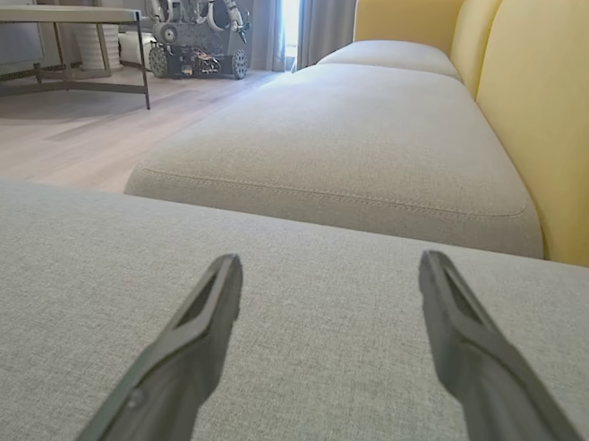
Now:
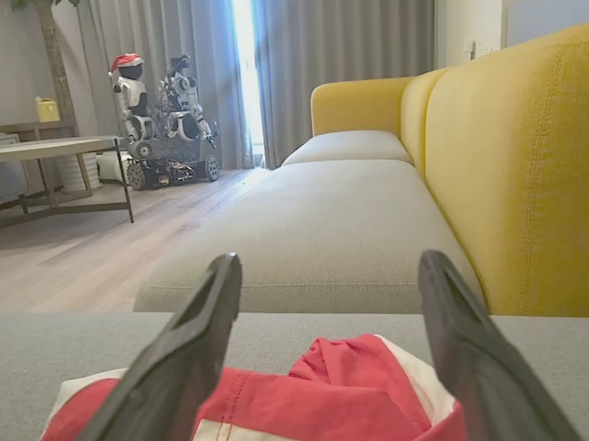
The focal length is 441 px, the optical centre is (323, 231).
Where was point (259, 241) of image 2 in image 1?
[280, 135]
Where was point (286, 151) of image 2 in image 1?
[322, 55]
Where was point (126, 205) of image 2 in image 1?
[144, 90]
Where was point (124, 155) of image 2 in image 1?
[148, 36]
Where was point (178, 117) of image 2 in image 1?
[209, 1]
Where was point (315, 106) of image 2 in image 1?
[360, 8]
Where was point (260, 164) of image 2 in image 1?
[291, 67]
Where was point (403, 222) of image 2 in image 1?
[455, 139]
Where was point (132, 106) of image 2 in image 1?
out of view
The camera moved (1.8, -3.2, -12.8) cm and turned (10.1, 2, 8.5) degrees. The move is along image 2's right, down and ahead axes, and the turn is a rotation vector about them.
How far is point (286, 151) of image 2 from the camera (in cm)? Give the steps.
Same point in image 1: (322, 55)
Lens distortion: small
Corrected for the turn = (322, 55) rotated by (-10.1, -2, -8.5) degrees = (288, 143)
Disparity in y = 143 - 151 = -8 px, too small to triangulate
Depth by eye ≈ 390.8 cm
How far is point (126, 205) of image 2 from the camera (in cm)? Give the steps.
Same point in image 1: (144, 90)
Lens distortion: small
Corrected for the turn = (144, 90) rotated by (-10.1, -2, -8.5) degrees = (119, 198)
Disparity in x = 119 - 126 = -7 px, too small to triangulate
Depth by eye ≈ 235.7 cm
